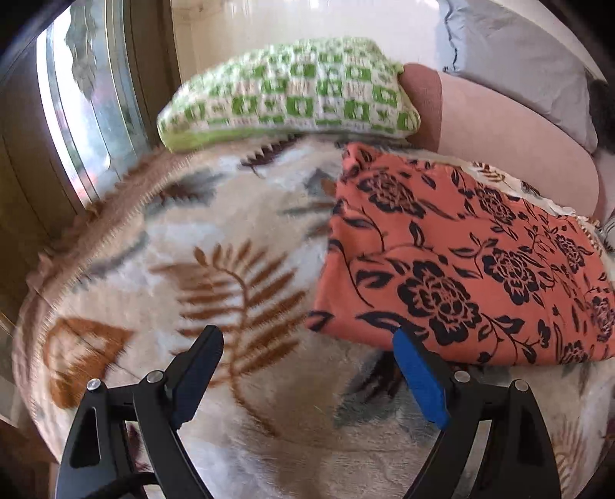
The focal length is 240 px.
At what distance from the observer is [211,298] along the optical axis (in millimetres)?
179

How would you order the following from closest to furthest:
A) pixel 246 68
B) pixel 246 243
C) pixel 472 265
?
pixel 472 265, pixel 246 243, pixel 246 68

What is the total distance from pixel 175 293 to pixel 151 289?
2.9 centimetres

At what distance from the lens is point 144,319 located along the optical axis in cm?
16.3

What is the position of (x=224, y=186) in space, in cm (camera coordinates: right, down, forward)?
(-11.5, -10.9, 30.4)

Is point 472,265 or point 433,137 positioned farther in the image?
point 433,137

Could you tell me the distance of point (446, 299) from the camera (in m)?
0.152

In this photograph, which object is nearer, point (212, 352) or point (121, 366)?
point (212, 352)

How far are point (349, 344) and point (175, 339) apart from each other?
12.9 cm

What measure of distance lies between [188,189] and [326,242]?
23.1 cm

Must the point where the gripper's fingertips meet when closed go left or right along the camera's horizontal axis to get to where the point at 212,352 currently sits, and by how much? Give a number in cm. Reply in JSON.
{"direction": "left", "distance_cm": 4.2}

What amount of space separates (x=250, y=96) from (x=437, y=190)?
32.8 centimetres

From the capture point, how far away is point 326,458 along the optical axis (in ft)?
0.327

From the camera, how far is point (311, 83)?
1.027 feet

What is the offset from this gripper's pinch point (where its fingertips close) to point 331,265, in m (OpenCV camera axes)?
(0.018, -0.034, 0.030)

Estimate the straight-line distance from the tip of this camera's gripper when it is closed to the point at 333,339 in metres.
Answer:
0.036

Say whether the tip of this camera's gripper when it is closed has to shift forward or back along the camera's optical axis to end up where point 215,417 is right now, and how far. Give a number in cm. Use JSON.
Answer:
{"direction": "back", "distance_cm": 2.9}

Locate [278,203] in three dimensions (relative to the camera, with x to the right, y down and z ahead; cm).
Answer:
(-3.3, -7.0, 26.5)

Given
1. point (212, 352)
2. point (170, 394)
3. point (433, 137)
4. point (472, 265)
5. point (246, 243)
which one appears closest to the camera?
point (170, 394)

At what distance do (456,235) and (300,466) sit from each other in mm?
231

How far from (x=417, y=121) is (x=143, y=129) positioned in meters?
0.895

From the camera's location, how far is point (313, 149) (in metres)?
0.357

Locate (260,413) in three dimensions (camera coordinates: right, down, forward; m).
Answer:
(-0.025, 0.080, 0.106)

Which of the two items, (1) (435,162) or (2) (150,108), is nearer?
(1) (435,162)

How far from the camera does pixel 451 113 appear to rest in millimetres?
372

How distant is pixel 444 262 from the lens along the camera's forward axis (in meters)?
0.174

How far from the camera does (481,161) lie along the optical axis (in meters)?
0.397
